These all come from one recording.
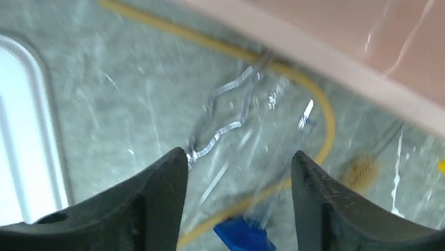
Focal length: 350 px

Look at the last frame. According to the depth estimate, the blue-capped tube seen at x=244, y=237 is 0.286m from the camera.
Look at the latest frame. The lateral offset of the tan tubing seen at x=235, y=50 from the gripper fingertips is 0.010m left.
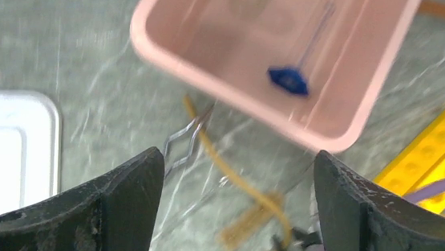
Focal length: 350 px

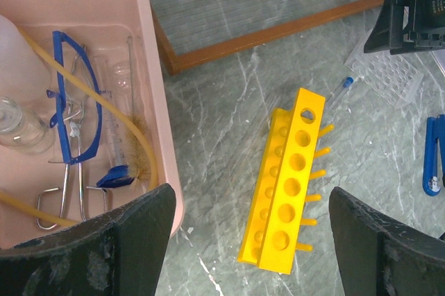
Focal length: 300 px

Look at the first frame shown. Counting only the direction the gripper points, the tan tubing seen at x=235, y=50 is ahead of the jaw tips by 0.136m.
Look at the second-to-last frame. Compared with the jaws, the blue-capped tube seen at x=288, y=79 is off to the right.
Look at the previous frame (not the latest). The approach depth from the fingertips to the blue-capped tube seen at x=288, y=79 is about 0.207m.
